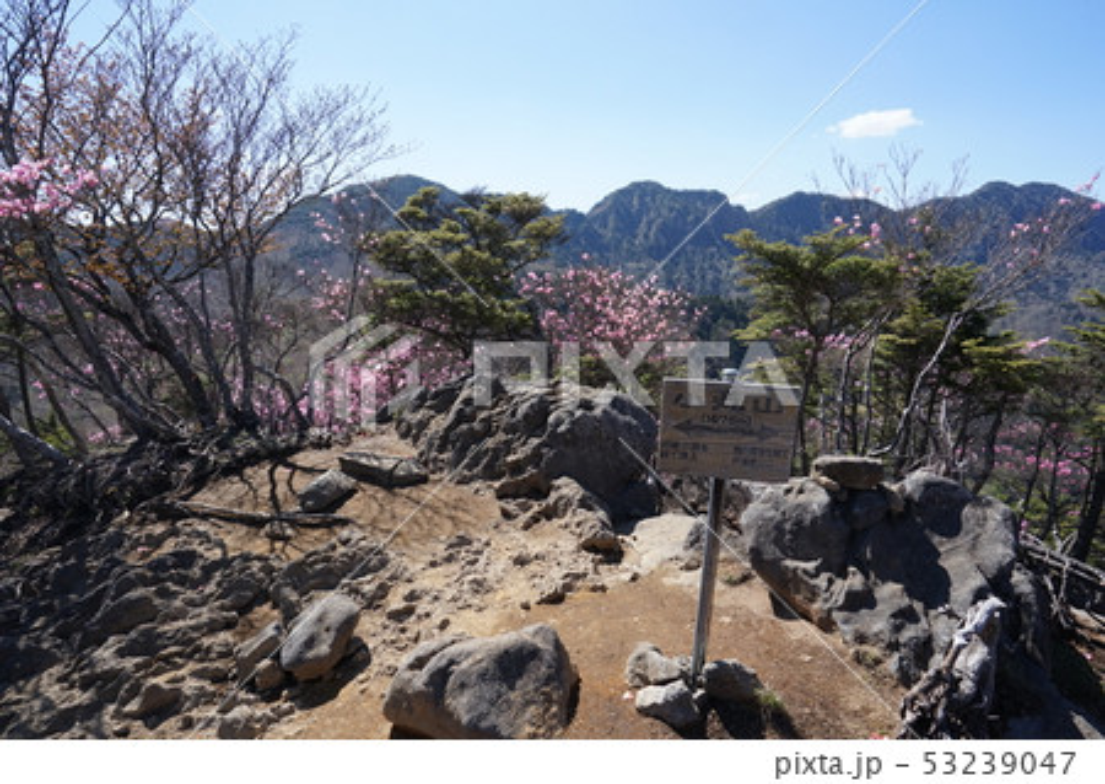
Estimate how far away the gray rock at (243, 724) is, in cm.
353.3
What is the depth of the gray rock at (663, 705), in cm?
319.9
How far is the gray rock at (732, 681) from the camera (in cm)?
331.8
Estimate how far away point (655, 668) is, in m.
3.511
